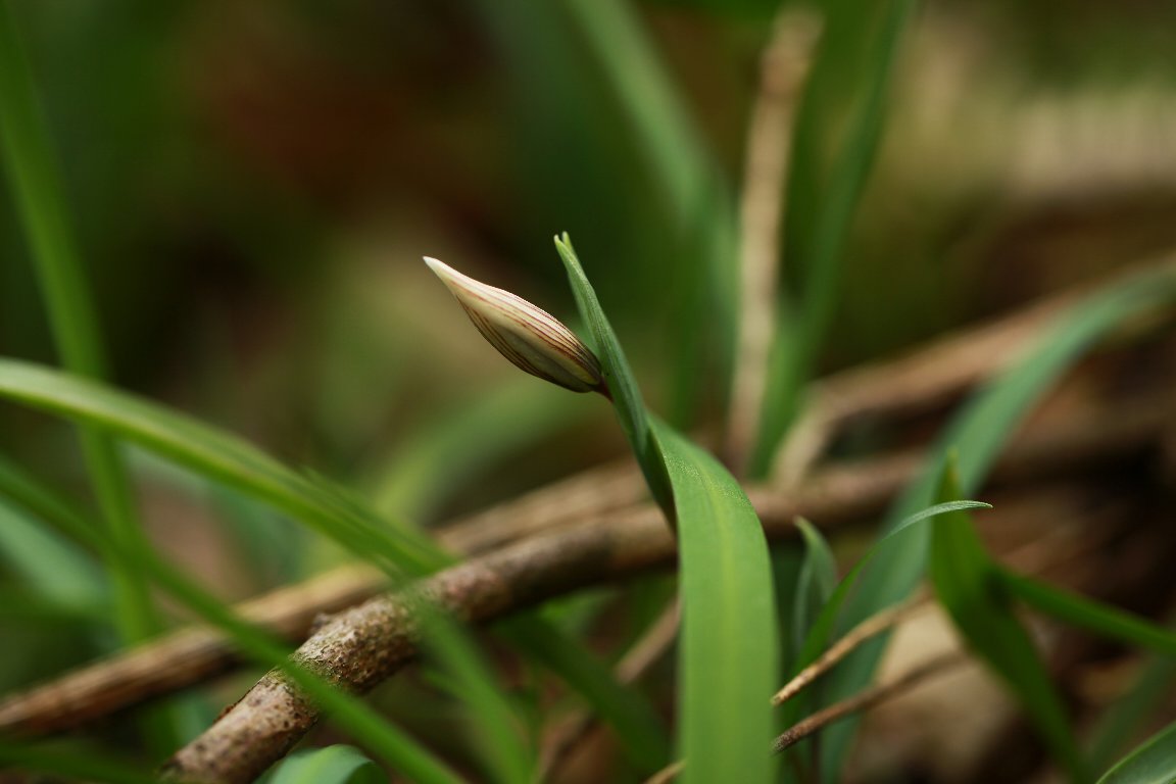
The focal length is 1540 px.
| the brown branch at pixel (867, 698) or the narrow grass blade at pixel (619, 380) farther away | brown branch |
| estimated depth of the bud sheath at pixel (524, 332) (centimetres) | 13.3 |
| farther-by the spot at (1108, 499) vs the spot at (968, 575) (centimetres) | 6.8 |
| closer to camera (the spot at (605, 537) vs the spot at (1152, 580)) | spot at (605, 537) |
